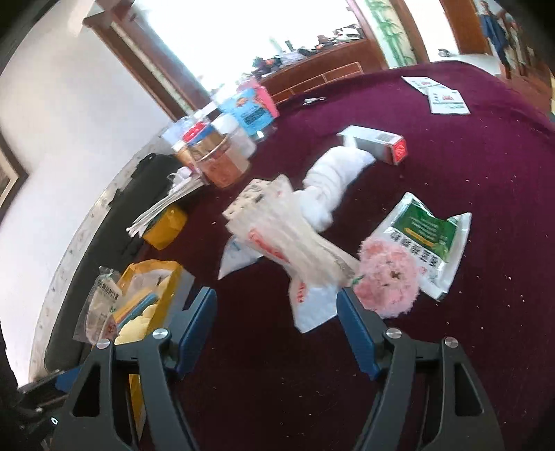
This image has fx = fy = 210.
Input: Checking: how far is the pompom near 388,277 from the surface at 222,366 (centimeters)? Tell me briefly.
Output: Just about 16.4 cm.
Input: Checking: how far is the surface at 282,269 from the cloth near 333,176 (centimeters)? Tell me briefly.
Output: Just about 10.6 cm.
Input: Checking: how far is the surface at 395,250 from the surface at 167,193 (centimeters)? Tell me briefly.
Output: Just about 144.6 cm.
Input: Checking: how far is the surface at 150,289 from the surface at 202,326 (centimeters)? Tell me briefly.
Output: Just about 25.1 cm.
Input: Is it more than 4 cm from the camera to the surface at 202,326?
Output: Yes.
